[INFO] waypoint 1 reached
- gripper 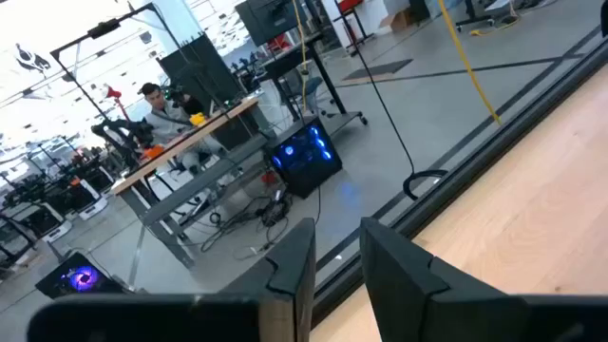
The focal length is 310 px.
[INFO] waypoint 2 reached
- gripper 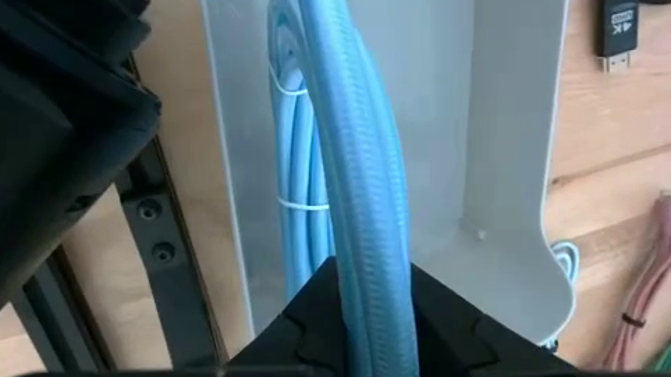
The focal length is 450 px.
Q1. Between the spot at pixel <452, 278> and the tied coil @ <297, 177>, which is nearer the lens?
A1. It's the tied coil @ <297, 177>.

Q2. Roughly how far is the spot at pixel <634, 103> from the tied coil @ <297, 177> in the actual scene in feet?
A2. Roughly 0.7 feet.

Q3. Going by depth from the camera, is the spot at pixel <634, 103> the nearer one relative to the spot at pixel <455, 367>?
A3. No

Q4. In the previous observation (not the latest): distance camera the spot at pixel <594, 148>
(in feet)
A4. 0.9 feet from the camera.

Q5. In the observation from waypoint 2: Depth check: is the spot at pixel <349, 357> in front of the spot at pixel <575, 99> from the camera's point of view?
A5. Yes

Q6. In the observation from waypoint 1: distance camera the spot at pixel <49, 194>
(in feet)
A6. 13.4 feet from the camera.

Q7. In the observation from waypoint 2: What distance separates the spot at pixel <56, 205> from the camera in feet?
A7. Maybe 0.2 feet.

